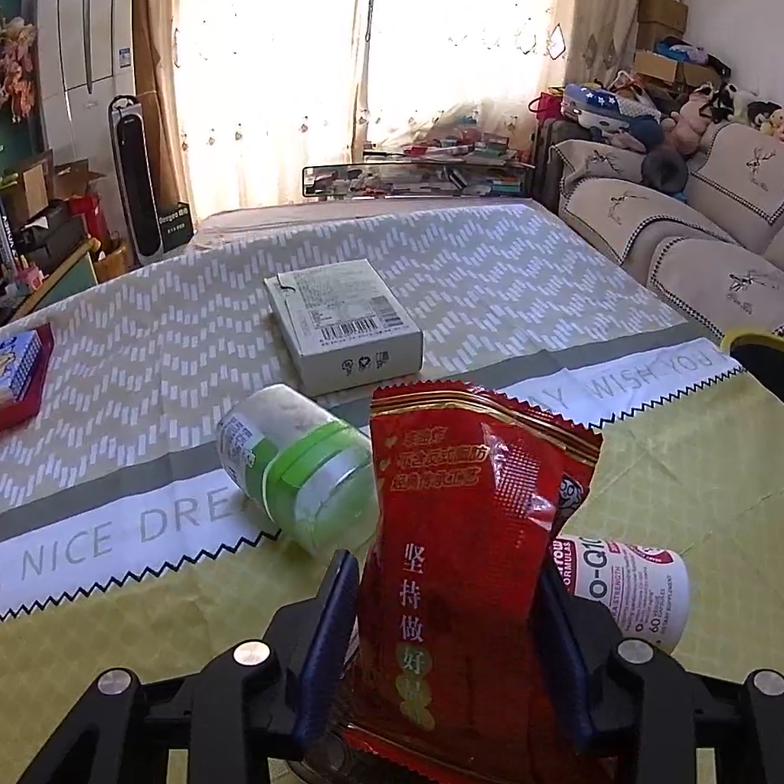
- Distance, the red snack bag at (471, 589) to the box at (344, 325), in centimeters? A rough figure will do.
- 21 cm
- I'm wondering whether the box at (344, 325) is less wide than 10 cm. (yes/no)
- yes
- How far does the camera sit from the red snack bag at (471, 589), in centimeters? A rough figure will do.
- 10 cm
